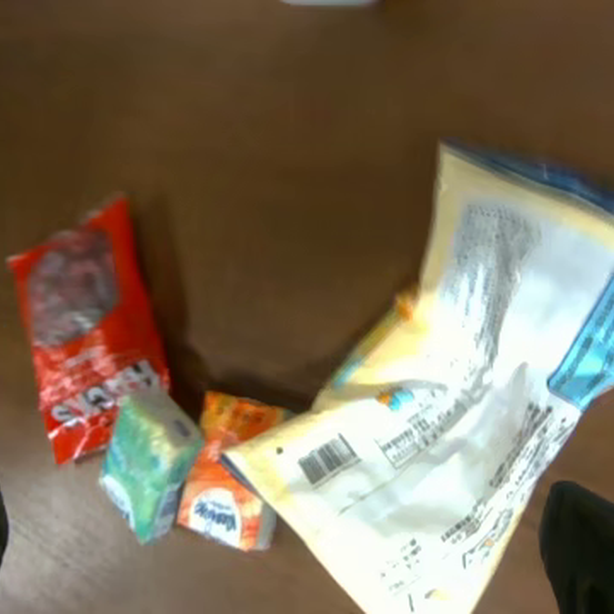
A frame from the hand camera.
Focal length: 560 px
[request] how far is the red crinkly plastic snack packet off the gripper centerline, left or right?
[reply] 12.7 centimetres to the left
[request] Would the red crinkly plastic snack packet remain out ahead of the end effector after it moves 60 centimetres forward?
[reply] no
